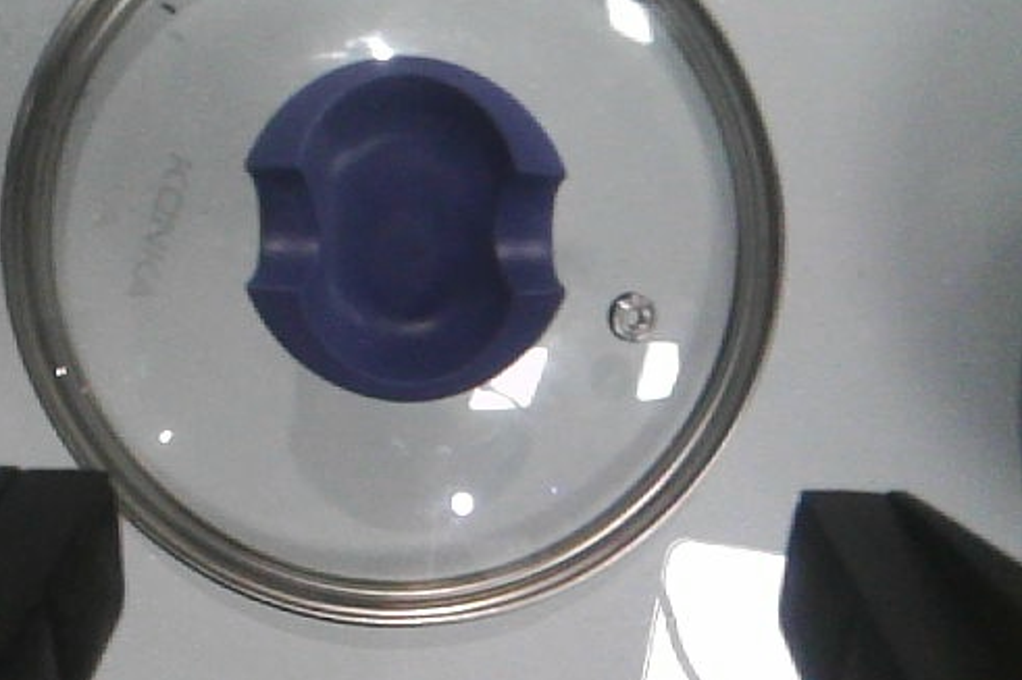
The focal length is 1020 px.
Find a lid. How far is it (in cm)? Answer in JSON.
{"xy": [392, 238], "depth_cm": 18.8}
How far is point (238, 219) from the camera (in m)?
0.236
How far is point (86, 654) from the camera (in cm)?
9.1
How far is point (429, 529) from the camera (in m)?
0.239
